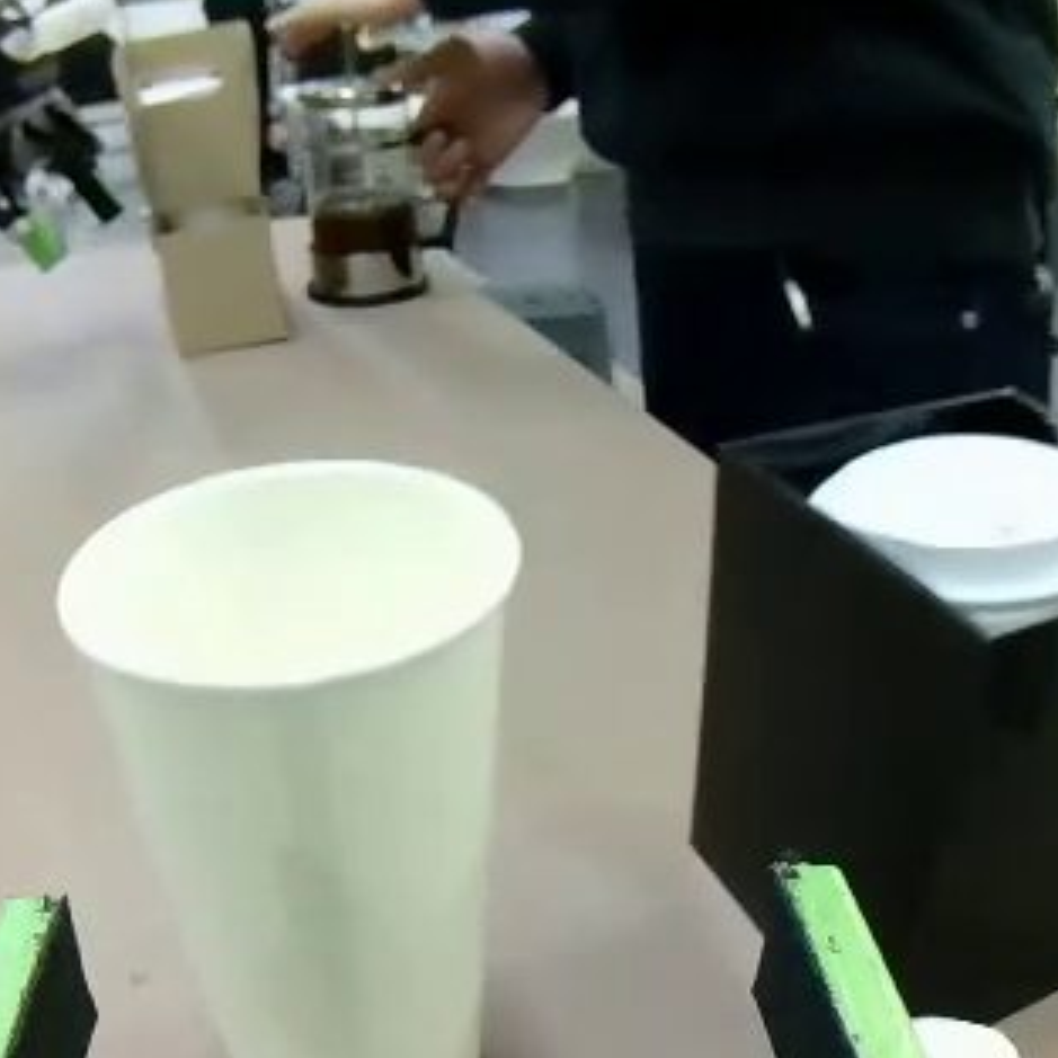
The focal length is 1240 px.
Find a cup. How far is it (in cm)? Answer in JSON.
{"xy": [312, 782], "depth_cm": 20.9}
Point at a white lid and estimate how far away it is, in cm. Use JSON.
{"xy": [978, 518], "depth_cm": 27.1}
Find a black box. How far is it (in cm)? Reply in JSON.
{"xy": [971, 745], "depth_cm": 24.5}
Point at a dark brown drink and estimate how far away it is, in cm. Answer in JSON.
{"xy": [366, 268], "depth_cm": 93.4}
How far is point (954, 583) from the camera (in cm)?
26.4
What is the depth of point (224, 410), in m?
0.767
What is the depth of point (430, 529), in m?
0.261
